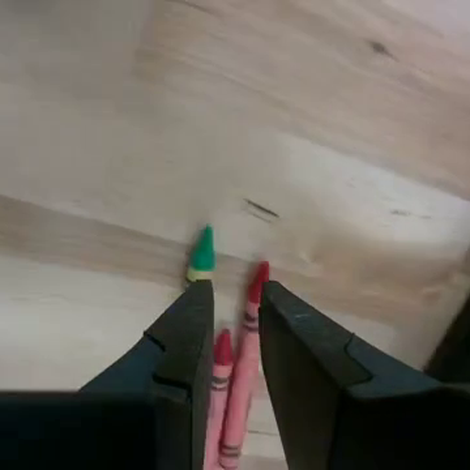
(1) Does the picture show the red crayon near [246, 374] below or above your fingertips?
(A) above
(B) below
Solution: B
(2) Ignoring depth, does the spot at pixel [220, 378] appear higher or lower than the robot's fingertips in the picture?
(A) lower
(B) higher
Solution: A
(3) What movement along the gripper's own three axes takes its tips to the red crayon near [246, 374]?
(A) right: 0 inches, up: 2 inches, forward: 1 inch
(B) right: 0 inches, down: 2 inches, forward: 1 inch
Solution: B
